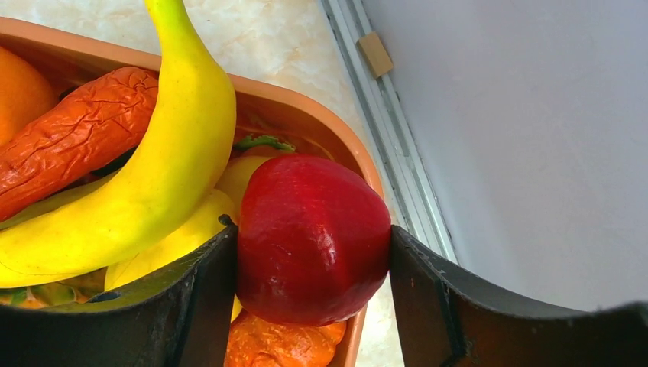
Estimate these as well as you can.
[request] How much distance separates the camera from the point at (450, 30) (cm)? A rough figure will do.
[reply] 27 centimetres from the camera.
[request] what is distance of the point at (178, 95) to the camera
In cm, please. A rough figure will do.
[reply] Roughly 13 centimetres.
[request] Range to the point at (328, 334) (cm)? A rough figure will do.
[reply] Its depth is about 18 centimetres.
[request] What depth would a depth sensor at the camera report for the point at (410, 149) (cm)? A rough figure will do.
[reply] The depth is 40 centimetres.
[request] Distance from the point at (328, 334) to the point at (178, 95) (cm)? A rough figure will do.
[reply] About 14 centimetres, straight-line.
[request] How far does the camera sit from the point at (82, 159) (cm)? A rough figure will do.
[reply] 15 centimetres, roughly.
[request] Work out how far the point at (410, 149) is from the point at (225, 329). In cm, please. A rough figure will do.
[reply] approx 33 centimetres
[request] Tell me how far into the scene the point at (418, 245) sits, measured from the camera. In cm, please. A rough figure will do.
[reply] It's about 12 centimetres away.
